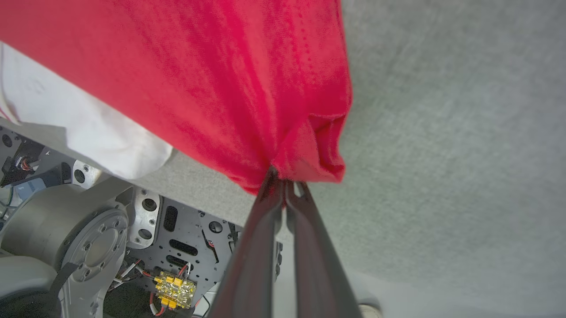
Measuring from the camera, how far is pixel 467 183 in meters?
0.108

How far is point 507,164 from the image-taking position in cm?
9.9

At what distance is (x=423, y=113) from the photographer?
97mm

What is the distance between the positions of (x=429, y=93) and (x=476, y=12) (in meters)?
0.032

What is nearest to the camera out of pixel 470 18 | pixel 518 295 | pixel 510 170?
pixel 470 18

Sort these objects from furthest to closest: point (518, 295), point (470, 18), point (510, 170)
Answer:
point (518, 295) → point (510, 170) → point (470, 18)

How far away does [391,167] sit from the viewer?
0.369ft

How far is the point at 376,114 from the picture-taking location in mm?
102

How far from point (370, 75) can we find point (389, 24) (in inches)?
0.80

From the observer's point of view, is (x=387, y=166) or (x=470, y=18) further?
(x=387, y=166)

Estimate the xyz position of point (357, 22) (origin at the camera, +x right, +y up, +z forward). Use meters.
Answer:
(0.030, 0.054, 0.086)

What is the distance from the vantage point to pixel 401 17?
0.082 meters

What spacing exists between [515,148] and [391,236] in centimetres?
7.4

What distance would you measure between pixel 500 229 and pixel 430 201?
44 mm

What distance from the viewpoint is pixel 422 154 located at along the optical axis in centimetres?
10.6

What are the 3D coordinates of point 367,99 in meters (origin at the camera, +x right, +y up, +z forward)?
(0.039, 0.027, 0.100)

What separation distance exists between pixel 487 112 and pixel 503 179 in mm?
41

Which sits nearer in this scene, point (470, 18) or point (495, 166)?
point (470, 18)

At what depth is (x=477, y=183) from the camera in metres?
0.107

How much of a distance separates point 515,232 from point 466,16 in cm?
11.9

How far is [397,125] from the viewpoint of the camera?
0.102 m

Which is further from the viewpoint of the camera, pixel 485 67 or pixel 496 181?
pixel 496 181

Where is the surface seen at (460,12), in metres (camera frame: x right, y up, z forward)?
(0.067, 0.054, 0.078)
